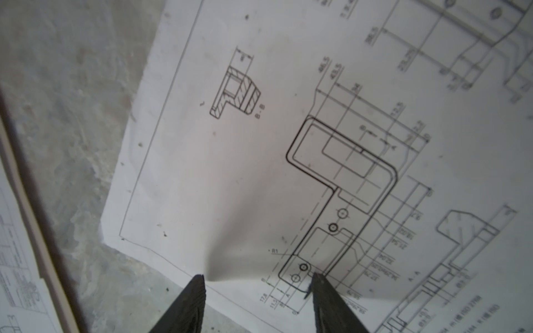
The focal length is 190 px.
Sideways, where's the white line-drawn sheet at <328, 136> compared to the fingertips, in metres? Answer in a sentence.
The side offset from the fingertips to the white line-drawn sheet at <328, 136> works out to 0.032 m right.
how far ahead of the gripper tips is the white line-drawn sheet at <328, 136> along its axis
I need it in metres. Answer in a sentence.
The gripper's remaining advance to be level with the white line-drawn sheet at <328, 136> is 0.016 m.
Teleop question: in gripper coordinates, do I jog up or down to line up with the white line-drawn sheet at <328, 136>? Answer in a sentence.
To aim directly at the white line-drawn sheet at <328, 136>, the end effector must shift, in its own frame, up.
